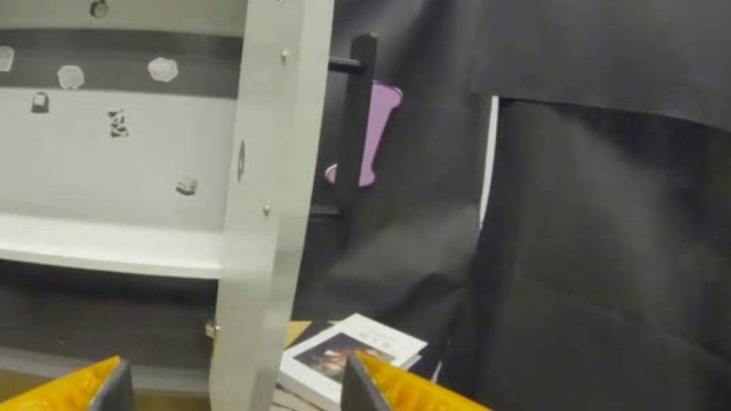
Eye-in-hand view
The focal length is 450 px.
Please give distance of the cabinet shelves at pixel (x=52, y=239) from the spot at pixel (x=569, y=21). 109.7 centimeters.
Please give distance of the spot at pixel (x=163, y=150) from the spot at pixel (x=193, y=284). 29.9 centimeters.
Please give distance of the spot at pixel (x=119, y=232) from the spot at pixel (x=32, y=195). 23.3 centimeters.
Please give distance of the spot at pixel (x=319, y=266) from the spot at pixel (x=476, y=381). 59.6 centimeters.
Let me know the depth of the spot at pixel (x=193, y=284). 76.8 centimeters.
Please report the distance between the lens and the spot at pixel (x=163, y=150). 65.7 centimeters.
Find the distance between the spot at pixel (x=476, y=381) and the camera. 114.0 centimeters.
